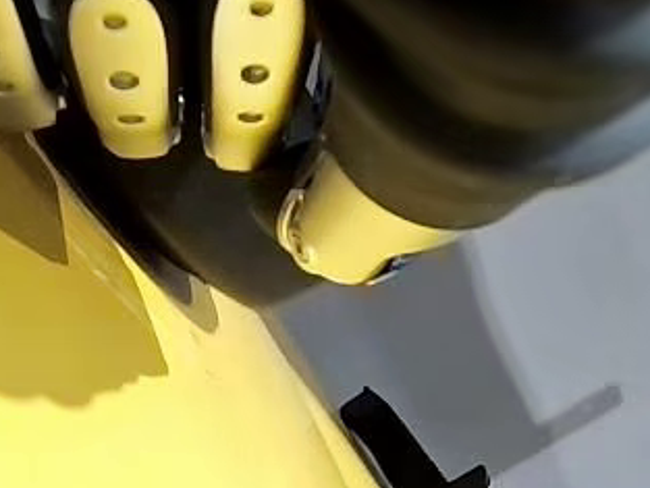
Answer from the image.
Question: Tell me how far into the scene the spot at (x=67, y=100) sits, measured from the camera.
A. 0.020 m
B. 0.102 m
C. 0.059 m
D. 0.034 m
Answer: B. 0.102 m

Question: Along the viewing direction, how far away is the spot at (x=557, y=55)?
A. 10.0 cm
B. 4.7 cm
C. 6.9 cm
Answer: C. 6.9 cm

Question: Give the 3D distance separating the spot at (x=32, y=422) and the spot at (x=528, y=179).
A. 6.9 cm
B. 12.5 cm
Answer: A. 6.9 cm

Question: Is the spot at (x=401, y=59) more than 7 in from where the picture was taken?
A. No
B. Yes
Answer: A. No

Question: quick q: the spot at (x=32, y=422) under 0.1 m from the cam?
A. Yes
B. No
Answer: A. Yes

